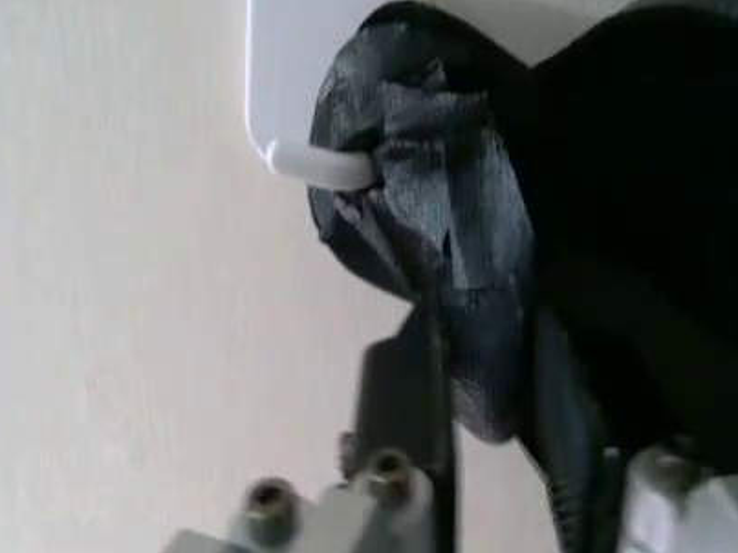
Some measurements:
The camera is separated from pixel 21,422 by 313 mm.
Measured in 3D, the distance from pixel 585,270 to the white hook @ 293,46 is 93 mm.
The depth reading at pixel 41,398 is 297 mm.
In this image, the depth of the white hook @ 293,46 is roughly 167 mm.
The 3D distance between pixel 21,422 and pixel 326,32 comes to 248 mm.
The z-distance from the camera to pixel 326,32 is 162 mm.
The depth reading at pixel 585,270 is 117 mm.
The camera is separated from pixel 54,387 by 289 mm.
